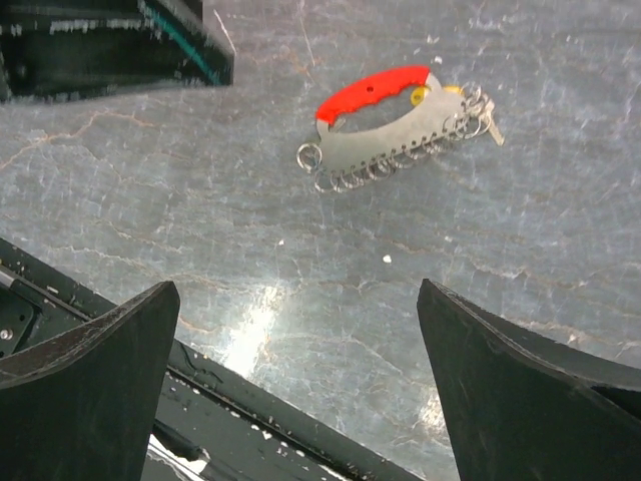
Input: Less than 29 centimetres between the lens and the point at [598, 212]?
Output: No.
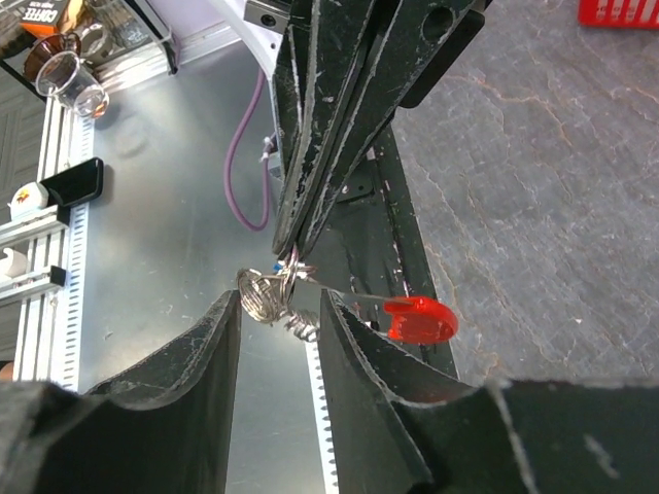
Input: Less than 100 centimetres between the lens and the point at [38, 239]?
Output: Yes.
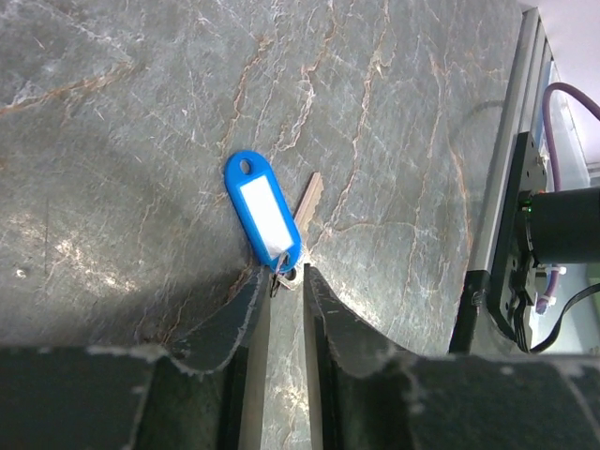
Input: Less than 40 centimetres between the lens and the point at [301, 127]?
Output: Yes.
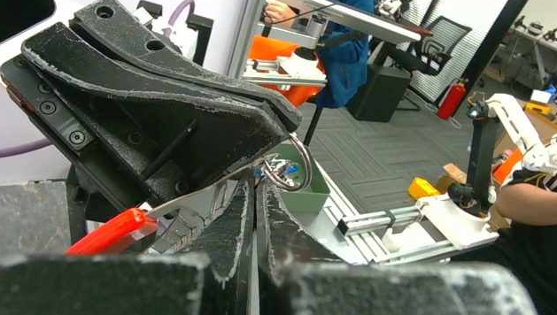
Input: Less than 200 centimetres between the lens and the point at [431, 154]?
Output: No.
